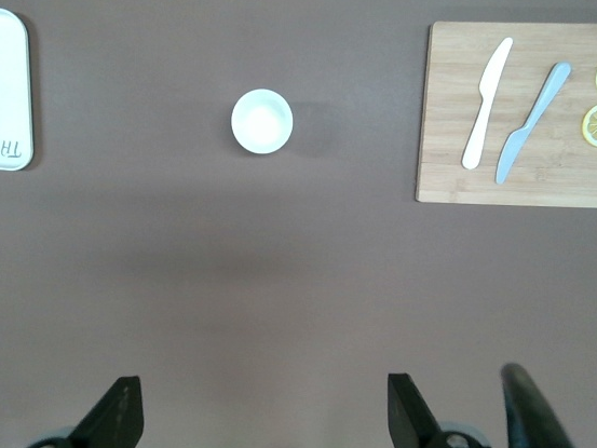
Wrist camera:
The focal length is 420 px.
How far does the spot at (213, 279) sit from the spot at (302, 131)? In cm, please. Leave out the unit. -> 26.0
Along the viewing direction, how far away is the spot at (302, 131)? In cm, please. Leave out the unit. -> 59.4
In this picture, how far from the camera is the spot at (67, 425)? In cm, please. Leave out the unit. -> 69.9
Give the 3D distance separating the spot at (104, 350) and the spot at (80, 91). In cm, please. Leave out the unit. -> 40.3
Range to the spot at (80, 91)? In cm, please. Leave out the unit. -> 59.1
